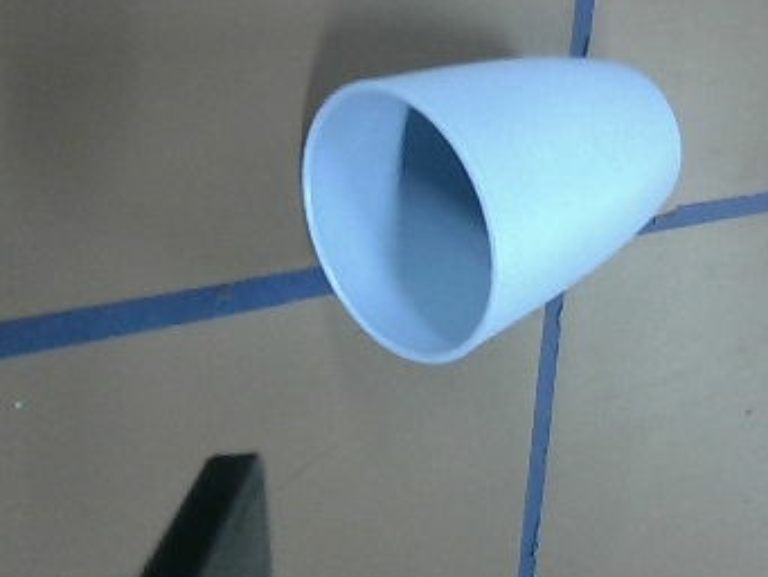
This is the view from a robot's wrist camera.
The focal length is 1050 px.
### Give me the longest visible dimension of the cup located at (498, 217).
roughly 11.3 cm

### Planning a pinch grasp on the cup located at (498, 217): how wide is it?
roughly 7.1 cm

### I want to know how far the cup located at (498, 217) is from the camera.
roughly 26.0 cm

